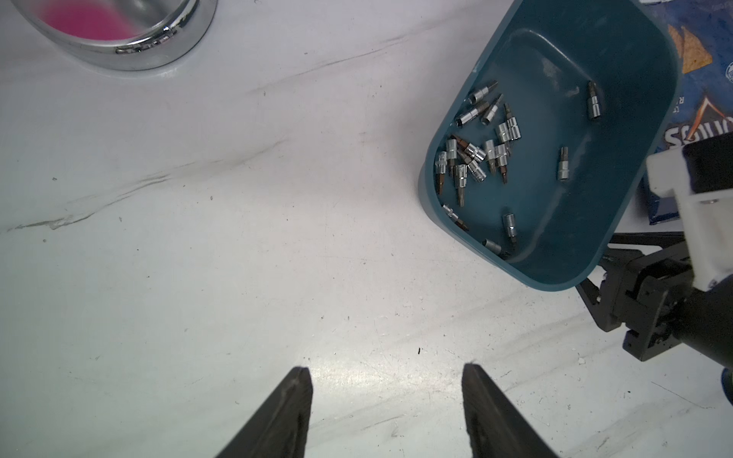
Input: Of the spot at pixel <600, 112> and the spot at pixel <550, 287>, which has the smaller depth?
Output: The spot at pixel <550, 287>.
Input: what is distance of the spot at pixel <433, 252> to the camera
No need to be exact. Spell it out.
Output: Twenty-five centimetres.
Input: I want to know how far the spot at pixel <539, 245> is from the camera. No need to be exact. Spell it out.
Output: Twenty-six centimetres.
